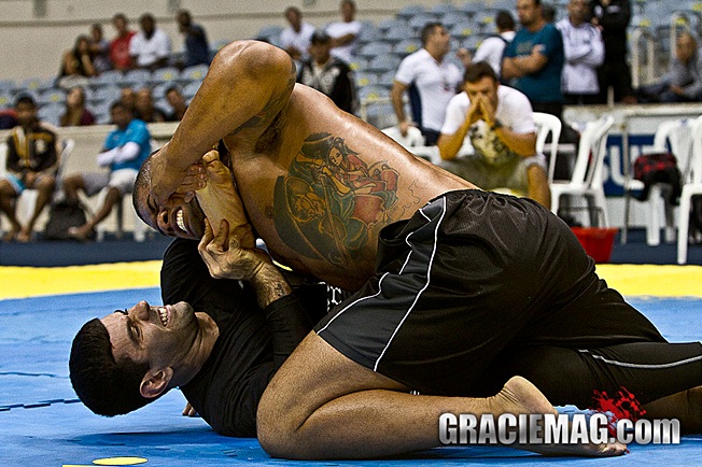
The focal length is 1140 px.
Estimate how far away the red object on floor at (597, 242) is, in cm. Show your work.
Endpoints: (570, 229), (618, 229)
True size: about 32.1 cm
Apparent size = 618 - 570 = 48 px
Distance = focal length * true size / apparent size = 1140 * 32.1 / 48 = 762.4 cm
